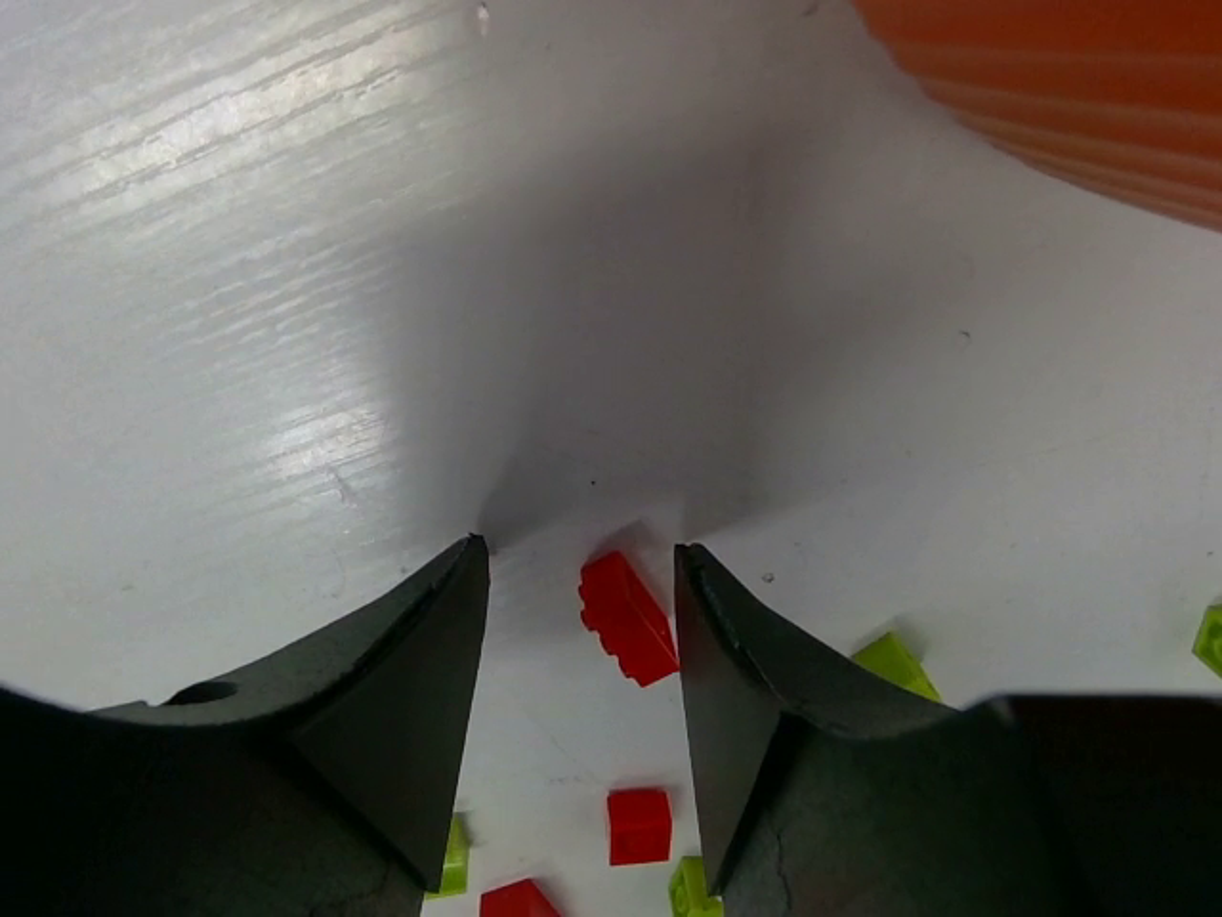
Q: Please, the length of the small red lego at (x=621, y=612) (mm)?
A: 28 mm
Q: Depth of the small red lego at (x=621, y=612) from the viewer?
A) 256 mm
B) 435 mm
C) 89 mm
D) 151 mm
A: D
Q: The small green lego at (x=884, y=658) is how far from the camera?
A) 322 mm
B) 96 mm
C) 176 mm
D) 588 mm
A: C
